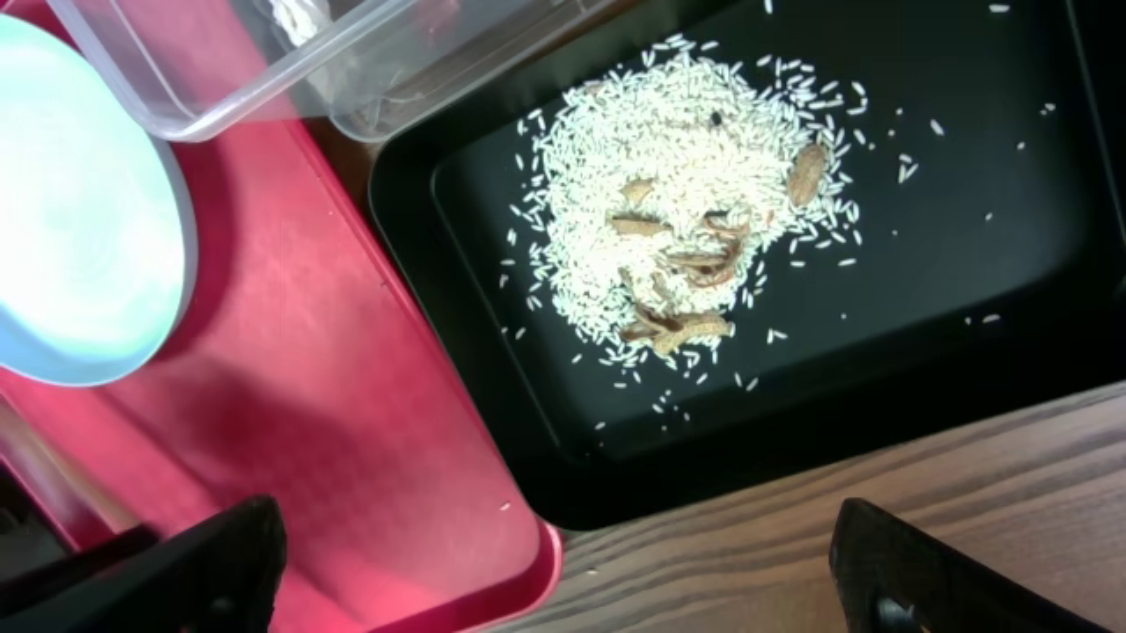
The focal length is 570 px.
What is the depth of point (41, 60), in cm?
26.5
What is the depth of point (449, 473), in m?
0.303
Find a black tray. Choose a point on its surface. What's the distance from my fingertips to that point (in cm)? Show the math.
Where the fingertips would meet: pixel (556, 524), depth ≈ 9.5 cm
Black tray: pixel (882, 377), depth ≈ 24.6 cm
Ahead = object depth - fingertip depth = 24.6 - 9.5 = 15.1 cm
Right of the fingertips ≈ 14.1 cm
Down from the fingertips ≈ -0.8 cm
Straight-line distance = sqrt(ahead^2 + right^2 + down^2) = sqrt(15.1^2 + 14.1^2 + (-0.8)^2) = 20.7 cm
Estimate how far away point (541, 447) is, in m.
0.276
